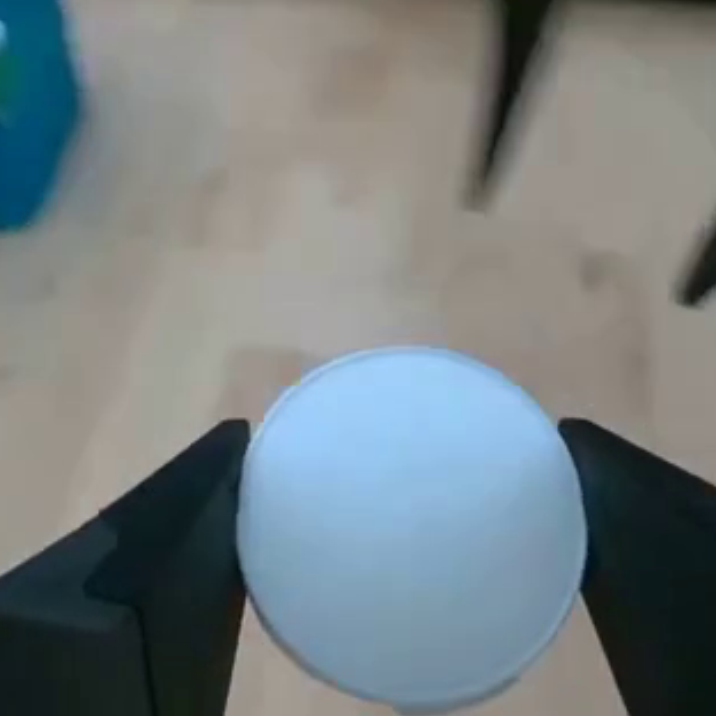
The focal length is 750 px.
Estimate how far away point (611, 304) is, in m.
0.34
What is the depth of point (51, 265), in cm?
36.8
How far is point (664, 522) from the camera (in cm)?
7.6
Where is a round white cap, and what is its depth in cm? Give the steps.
Position in the image: (411, 524)
Edge pixels: (250, 445), (570, 605)
Size in the image = sqrt((570 - 250)^2 + (605 - 445)^2) = 358 px
Real size ≈ 4.4 cm
Depth = focal length * real size / size in the image = 750 * 4.4 / 358 = 9.2 cm
